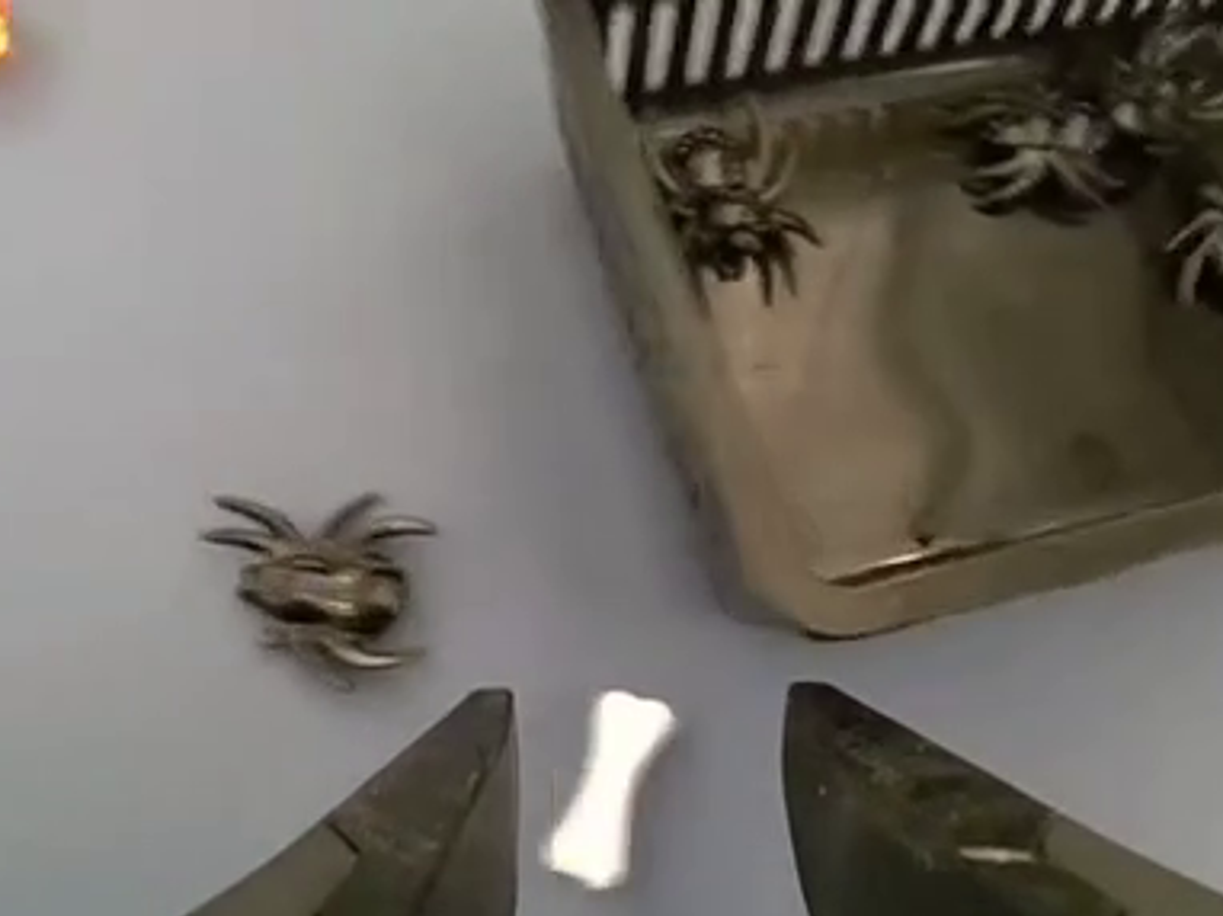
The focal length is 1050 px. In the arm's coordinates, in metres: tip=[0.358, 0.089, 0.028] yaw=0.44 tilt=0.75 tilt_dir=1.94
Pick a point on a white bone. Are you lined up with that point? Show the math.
White bone: pixel (609, 786)
Spot straight below the gripper: (612, 802)
Offset right in the image ~ 0.000 m
Offset up in the image ~ 0.001 m
Image right, in the arm's axes = (cos(yaw), sin(yaw)) = (cos(0.44), sin(0.44)) = (0.905, 0.426)
Image up, in the arm's axes = (-sin(yaw), cos(yaw)) = (-0.426, 0.905)
Move = offset right * image right + offset up * image up = 0.000 * (0.905, 0.426) + 0.001 * (-0.426, 0.905) = (0.000, 0.001) m
Target = tip + move = (0.358, 0.089) + (0.000, 0.001) = (0.358, 0.090) m
Length of the move = sqrt(0.000**2 + 0.001**2) = 0.001 m
Lined up (within 0.02 m)? 0.001 < 0.02, so yes
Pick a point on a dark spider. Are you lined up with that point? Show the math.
Dark spider: pixel (321, 571)
Spot straight below the gripper: (612, 802)
Offset right in the image ~ -0.039 m
Offset up in the image ~ 0.029 m
Image right, in the arm's axes = (cos(yaw), sin(yaw)) = (cos(0.44), sin(0.44)) = (0.905, 0.426)
Image up, in the arm's axes = (-sin(yaw), cos(yaw)) = (-0.426, 0.905)
Move = offset right * image right + offset up * image up = -0.039 * (0.905, 0.426) + 0.029 * (-0.426, 0.905) = (-0.048, 0.010) m
Target = tip + move = (0.358, 0.089) + (-0.048, 0.010) = (0.310, 0.099) m
Length of the move = sqrt((-0.048)**2 + 0.010**2) = 0.049 m
Lined up (within 0.02 m)? 0.049 >= 0.02, so no
